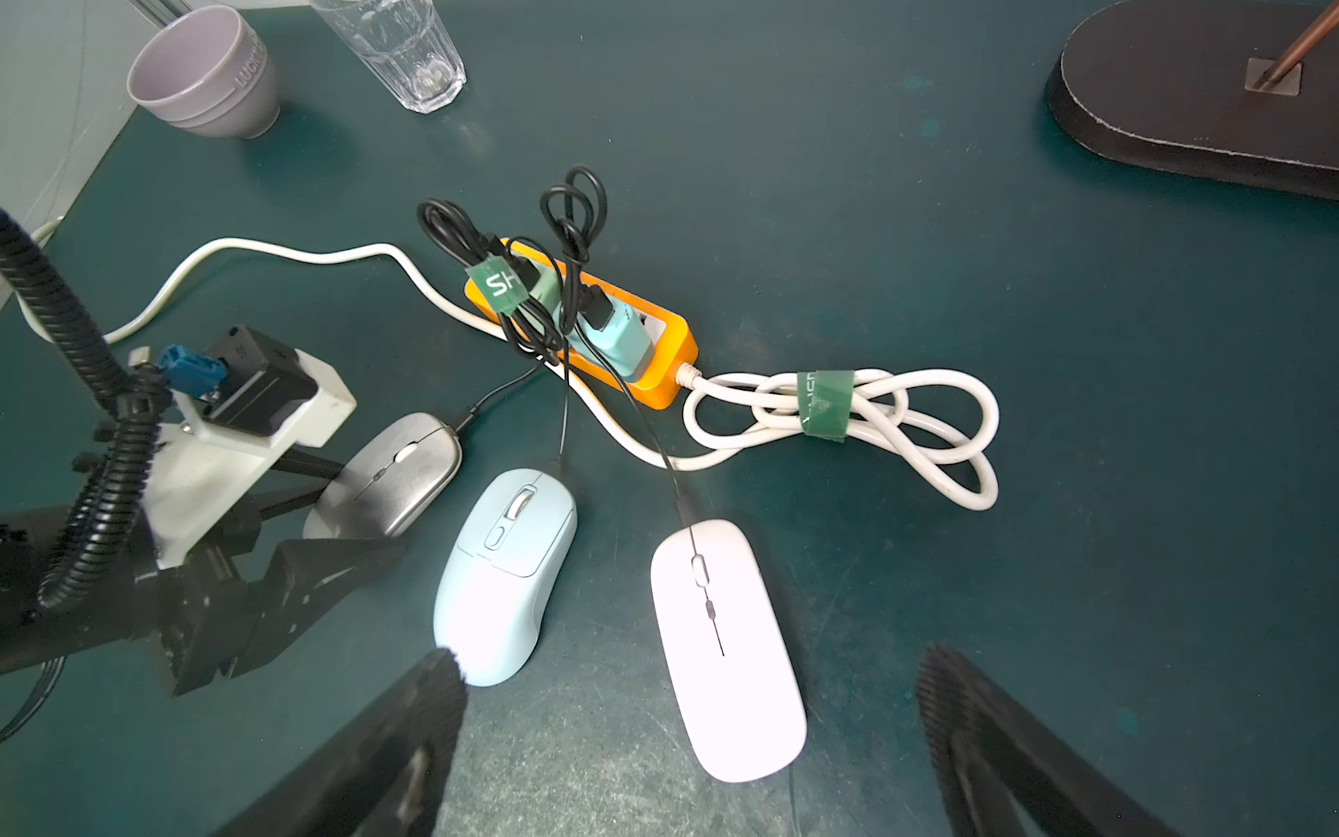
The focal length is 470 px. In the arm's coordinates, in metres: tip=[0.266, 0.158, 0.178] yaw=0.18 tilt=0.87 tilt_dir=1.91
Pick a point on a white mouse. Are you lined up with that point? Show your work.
White mouse: pixel (732, 675)
Where the gripper would land if lowered vertically: (741, 642)
Gap right in the picture ≈ -0.004 m
Gap up in the picture ≈ -0.013 m
Picture right, in the arm's axes = (cos(yaw), sin(yaw)) = (cos(0.18), sin(0.18)) = (0.984, 0.179)
Picture up, in the arm's axes = (-sin(yaw), cos(yaw)) = (-0.179, 0.984)
Move = gap right · picture right + gap up · picture up = -0.004 · (0.984, 0.179) + (-0.013) · (-0.179, 0.984) = (-0.002, -0.014) m
Target = tip + move = (0.266, 0.158) + (-0.002, -0.014) = (0.264, 0.144) m
Length of the move = √((-0.002)² + (-0.014)²) = 0.014 m
Lined up (within 0.02 m)? 0.014 < 0.02, so yes
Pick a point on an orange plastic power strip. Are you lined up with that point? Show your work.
Orange plastic power strip: pixel (653, 388)
Where the gripper would land if lowered vertically: (741, 642)
Gap right in the picture ≈ -0.045 m
Gap up in the picture ≈ 0.127 m
Picture right, in the arm's axes = (cos(yaw), sin(yaw)) = (cos(0.18), sin(0.18)) = (0.984, 0.179)
Picture up, in the arm's axes = (-sin(yaw), cos(yaw)) = (-0.179, 0.984)
Move = gap right · picture right + gap up · picture up = -0.045 · (0.984, 0.179) + 0.127 · (-0.179, 0.984) = (-0.067, 0.117) m
Target = tip + move = (0.266, 0.158) + (-0.067, 0.117) = (0.199, 0.275) m
Length of the move = √((-0.067)² + 0.117²) = 0.135 m
Lined up (within 0.02 m)? 0.135 ≥ 0.02, so no
